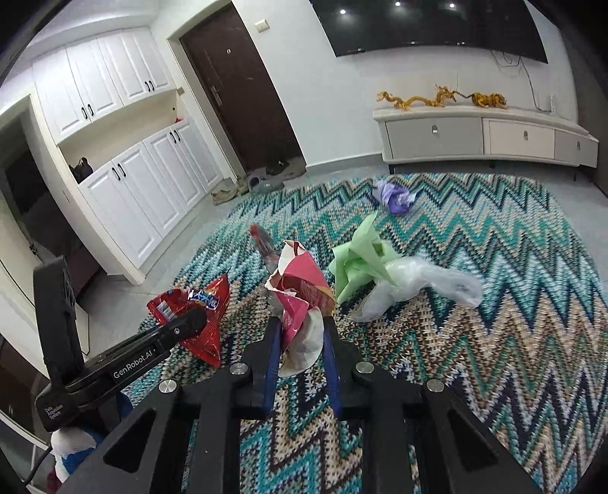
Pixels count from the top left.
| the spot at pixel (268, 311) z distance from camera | 229 mm |
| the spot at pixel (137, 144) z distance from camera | 1411 mm |
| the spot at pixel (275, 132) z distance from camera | 2089 mm |
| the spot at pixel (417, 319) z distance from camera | 164 mm |
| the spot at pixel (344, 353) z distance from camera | 87 mm |
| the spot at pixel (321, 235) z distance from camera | 287 mm |
